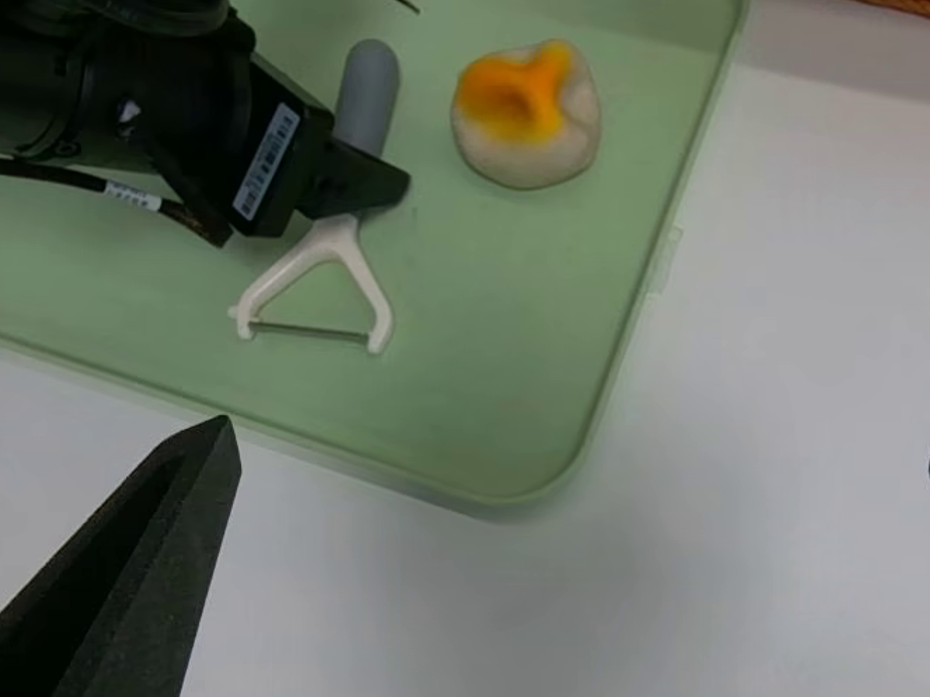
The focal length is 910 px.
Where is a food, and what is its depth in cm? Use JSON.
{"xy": [525, 101], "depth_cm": 34.7}
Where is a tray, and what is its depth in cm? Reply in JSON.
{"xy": [25, 262], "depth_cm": 41.2}
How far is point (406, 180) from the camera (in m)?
0.38
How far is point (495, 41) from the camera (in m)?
0.41
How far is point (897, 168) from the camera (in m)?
0.36
